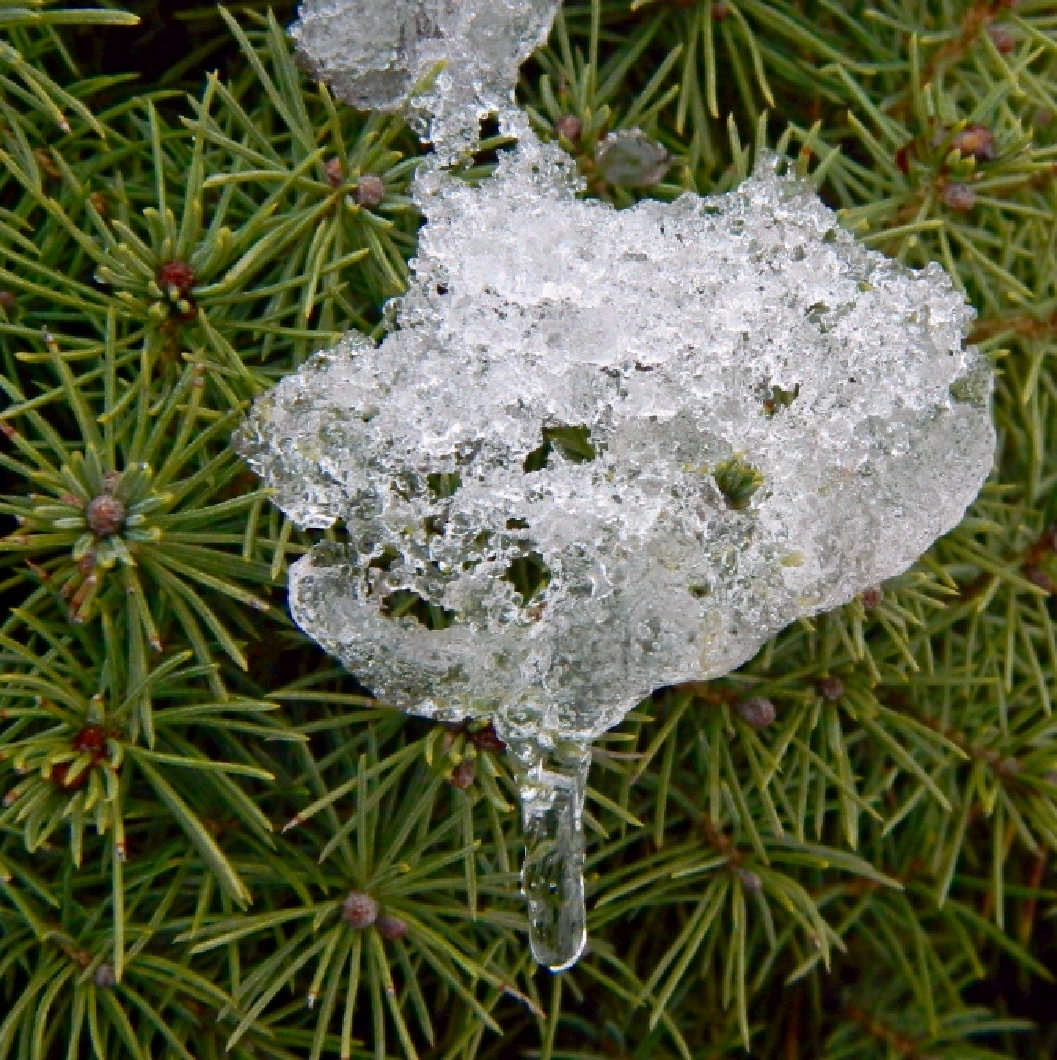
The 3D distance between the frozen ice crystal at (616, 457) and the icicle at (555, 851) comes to 0.03 metres.
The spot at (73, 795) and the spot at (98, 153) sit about 0.05 metres from each other.
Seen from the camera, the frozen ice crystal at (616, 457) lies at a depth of 0.14 metres.
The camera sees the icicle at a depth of 0.14 metres.
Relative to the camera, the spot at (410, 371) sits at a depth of 0.13 metres.
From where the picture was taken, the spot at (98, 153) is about 0.15 metres away.
